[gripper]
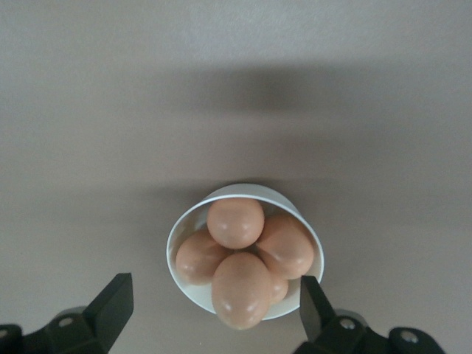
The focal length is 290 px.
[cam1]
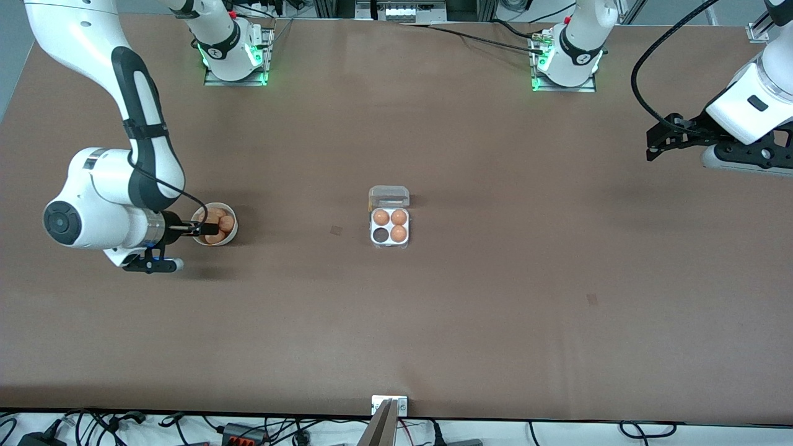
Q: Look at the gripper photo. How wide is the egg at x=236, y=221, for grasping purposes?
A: 1.6in
